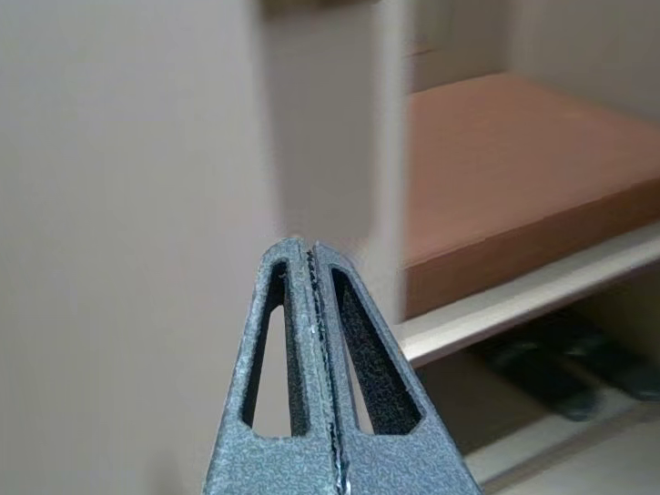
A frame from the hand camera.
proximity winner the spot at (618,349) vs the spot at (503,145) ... The spot at (503,145)
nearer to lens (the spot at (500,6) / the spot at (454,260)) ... The spot at (454,260)
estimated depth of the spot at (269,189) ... 38.1 centimetres
